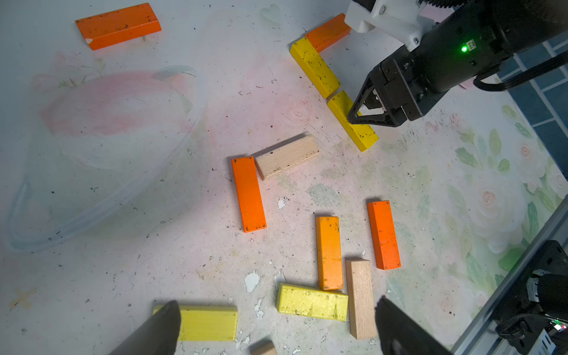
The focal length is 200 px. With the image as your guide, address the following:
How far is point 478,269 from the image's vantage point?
322 mm

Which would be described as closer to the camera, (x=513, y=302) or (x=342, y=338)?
(x=342, y=338)

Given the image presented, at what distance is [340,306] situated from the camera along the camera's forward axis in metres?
0.250

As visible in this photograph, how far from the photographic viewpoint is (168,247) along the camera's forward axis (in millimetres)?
234

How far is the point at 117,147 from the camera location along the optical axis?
24.0 centimetres

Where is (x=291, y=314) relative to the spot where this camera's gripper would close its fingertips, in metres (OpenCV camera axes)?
(0.016, 0.091, 0.142)

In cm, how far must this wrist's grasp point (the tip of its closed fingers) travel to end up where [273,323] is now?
18.2

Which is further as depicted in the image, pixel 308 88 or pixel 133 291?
pixel 308 88

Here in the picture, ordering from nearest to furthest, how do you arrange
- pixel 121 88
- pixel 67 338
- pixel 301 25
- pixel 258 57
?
1. pixel 67 338
2. pixel 121 88
3. pixel 258 57
4. pixel 301 25

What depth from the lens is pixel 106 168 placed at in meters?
0.234

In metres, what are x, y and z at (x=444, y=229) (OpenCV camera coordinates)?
(0.267, 0.063, 0.319)

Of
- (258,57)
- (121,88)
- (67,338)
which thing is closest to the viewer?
(67,338)

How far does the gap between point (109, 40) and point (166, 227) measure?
232mm

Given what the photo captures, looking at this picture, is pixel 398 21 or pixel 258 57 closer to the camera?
pixel 398 21

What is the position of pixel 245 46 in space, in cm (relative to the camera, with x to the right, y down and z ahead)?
(-4.9, -19.5, 29.4)

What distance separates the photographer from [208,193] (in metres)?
0.252

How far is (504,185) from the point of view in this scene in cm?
36.3

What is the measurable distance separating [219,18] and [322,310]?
40.2cm

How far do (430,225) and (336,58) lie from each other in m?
0.292

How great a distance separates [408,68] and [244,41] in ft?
0.732

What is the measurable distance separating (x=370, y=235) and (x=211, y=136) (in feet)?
0.847

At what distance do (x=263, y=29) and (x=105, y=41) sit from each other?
0.681 feet

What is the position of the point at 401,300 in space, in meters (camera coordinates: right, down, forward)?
(0.176, 0.151, 0.285)

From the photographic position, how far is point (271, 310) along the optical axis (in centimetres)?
24.6

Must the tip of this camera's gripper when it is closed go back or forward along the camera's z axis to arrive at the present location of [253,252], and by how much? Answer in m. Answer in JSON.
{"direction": "forward", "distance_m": 0.157}

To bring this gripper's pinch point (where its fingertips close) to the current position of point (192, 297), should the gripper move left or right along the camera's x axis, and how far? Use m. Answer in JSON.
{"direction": "left", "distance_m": 0.100}

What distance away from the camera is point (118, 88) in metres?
0.250
